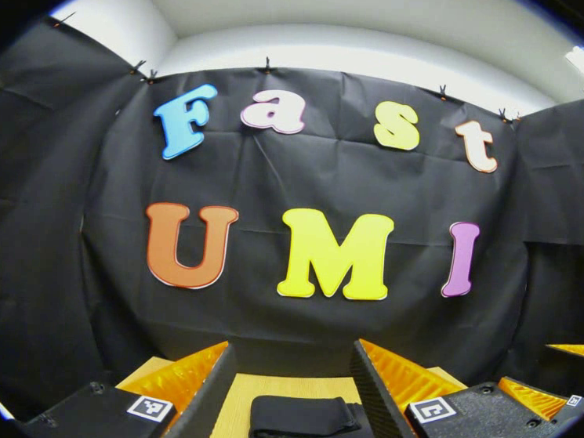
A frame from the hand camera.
<question>Let me know the depth of the spot at pixel <503, 203>.
1: 17 inches 2: 11 inches 3: 28 inches</question>
<answer>3: 28 inches</answer>
<question>How far does the black cloth wall near <311, 335> sit from the spot at pixel <503, 203>?
1: 36 inches 2: 17 inches 3: 78 inches 4: 169 inches</question>
<answer>1: 36 inches</answer>
<question>In this picture, how far from the camera is the black cloth wall near <311, 335>?
1: 17 inches 2: 7 inches 3: 28 inches 4: 11 inches</question>
<answer>3: 28 inches</answer>
